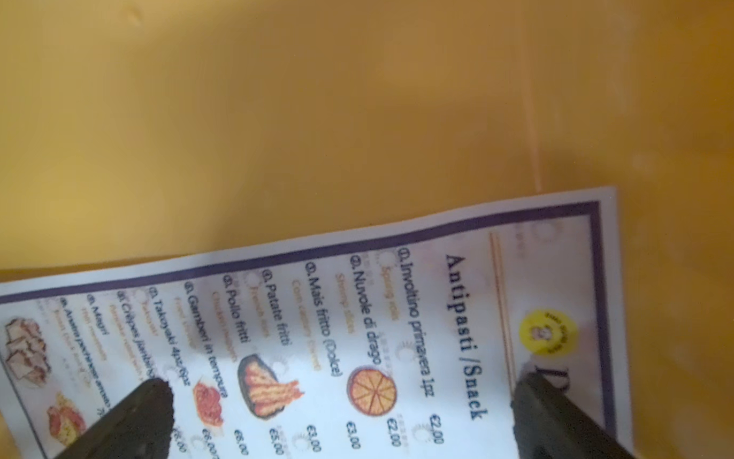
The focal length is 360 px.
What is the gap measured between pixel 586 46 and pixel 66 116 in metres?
0.132

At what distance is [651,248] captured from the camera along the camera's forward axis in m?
0.082

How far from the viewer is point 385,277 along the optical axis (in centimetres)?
9.3

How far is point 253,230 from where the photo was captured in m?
0.097

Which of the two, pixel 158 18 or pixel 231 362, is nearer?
pixel 158 18

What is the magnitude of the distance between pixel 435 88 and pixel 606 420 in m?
0.086

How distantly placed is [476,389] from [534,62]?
75 mm

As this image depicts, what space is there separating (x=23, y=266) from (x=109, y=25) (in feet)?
0.265

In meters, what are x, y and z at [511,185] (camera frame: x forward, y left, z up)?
(0.083, -0.032, 0.010)

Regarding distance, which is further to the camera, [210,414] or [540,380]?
[210,414]

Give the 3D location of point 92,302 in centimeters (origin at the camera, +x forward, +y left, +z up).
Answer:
(10.7, 8.5, -2.1)

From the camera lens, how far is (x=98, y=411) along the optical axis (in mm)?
118

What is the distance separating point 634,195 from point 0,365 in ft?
0.632

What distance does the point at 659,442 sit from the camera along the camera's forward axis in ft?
0.315

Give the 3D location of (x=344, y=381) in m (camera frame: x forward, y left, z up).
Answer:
(0.104, 0.007, -0.040)

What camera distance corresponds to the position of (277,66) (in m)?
0.083

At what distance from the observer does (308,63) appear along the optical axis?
0.082 metres

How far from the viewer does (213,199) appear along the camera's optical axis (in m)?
0.096

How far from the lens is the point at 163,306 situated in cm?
10.5
